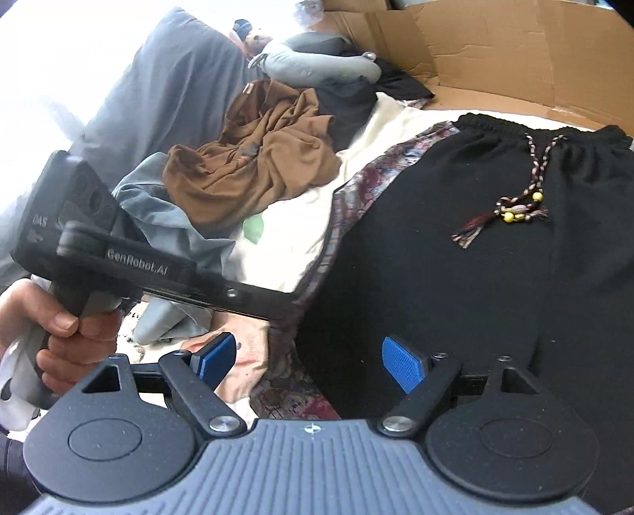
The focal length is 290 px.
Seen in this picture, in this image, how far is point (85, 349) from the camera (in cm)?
15.8

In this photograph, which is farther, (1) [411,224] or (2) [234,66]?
(2) [234,66]

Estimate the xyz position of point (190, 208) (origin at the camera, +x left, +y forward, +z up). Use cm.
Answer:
(21.1, 46.4, 10.2)

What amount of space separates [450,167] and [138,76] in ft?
2.301

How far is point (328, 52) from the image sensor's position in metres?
0.574

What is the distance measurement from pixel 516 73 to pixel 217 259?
64.1cm

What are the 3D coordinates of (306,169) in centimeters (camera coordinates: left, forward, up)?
(1.2, 46.0, 16.0)

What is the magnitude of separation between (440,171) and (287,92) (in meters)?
0.361

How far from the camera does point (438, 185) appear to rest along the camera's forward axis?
325 mm

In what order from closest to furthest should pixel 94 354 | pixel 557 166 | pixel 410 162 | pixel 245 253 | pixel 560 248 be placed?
pixel 94 354 → pixel 560 248 → pixel 557 166 → pixel 410 162 → pixel 245 253

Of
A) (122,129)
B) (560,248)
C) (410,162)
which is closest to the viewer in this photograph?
(560,248)

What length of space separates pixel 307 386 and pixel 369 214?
8.82 inches

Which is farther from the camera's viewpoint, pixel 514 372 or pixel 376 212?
pixel 376 212

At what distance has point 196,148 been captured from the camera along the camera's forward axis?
22.44 inches

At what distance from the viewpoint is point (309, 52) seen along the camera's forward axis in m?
0.563

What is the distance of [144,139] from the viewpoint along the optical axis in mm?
531

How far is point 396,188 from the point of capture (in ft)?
1.211

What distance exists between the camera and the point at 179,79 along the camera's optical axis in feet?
1.664

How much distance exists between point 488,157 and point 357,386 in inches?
12.22

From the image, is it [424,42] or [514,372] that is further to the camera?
[424,42]

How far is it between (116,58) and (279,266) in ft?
2.403

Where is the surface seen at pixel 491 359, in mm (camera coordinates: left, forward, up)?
(-145, 201, -75)

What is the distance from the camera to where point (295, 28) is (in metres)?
0.597
